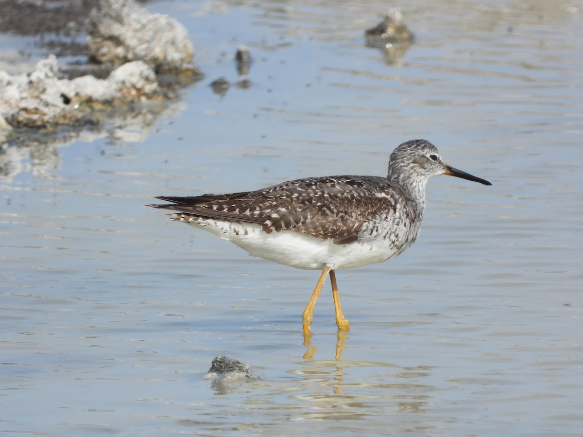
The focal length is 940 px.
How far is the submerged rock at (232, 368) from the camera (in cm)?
694.9
